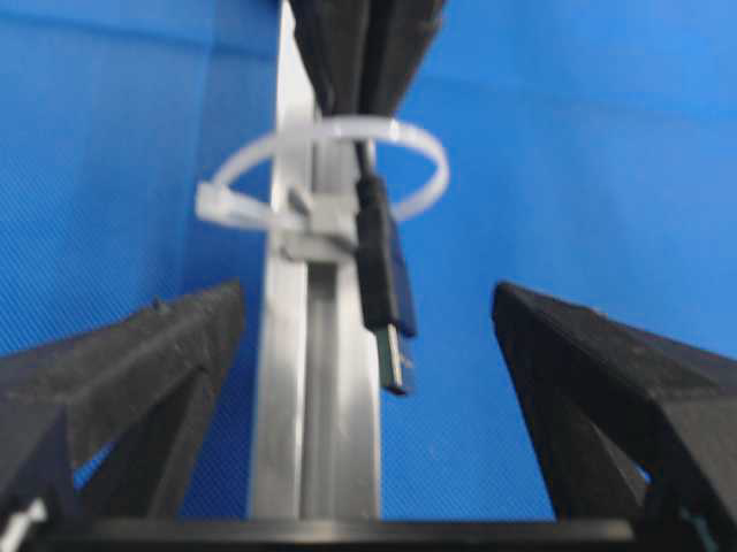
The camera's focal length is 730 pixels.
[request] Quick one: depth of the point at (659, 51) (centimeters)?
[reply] Around 30.7 cm
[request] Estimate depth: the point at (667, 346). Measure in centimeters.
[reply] Around 10.2 cm
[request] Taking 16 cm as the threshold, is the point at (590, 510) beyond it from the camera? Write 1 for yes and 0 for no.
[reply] 0
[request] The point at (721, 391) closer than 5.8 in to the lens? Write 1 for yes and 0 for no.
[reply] 1
